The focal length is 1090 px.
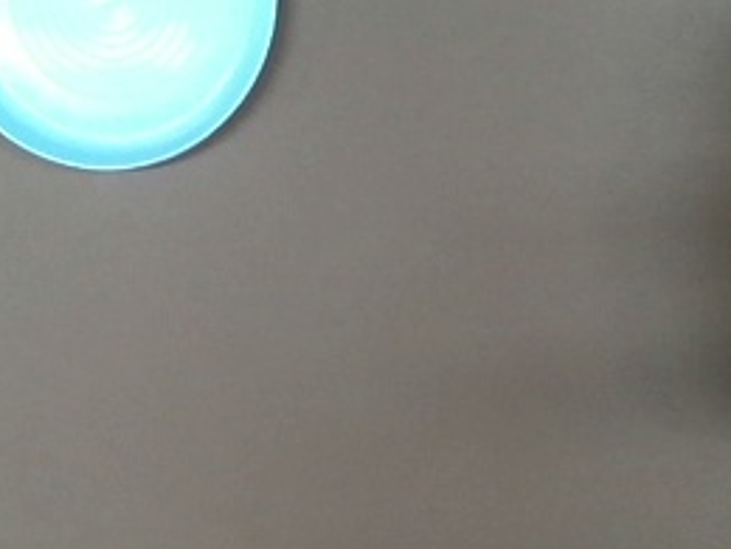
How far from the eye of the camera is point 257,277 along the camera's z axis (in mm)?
614

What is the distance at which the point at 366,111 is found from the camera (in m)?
0.60

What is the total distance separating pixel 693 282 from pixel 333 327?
0.20m

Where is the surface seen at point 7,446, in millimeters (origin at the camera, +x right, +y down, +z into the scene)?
(-209, 100, 624)

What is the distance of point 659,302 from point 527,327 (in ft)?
0.25

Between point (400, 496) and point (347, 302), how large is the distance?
0.12m

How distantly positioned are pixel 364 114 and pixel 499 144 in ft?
0.25

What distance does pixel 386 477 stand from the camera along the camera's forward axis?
0.63 meters

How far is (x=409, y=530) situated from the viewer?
2.089ft

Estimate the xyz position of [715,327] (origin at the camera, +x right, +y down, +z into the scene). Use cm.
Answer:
(19.7, 3.0, 62.5)

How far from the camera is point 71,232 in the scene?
0.61 meters

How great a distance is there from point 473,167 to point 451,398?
0.13 m

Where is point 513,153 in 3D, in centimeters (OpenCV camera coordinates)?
(8.1, -6.6, 60.9)

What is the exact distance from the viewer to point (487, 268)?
0.62 metres

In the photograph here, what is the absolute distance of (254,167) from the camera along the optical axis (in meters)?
0.61

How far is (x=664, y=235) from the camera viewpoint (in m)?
0.62

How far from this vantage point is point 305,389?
624mm

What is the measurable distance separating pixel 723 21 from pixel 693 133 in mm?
62
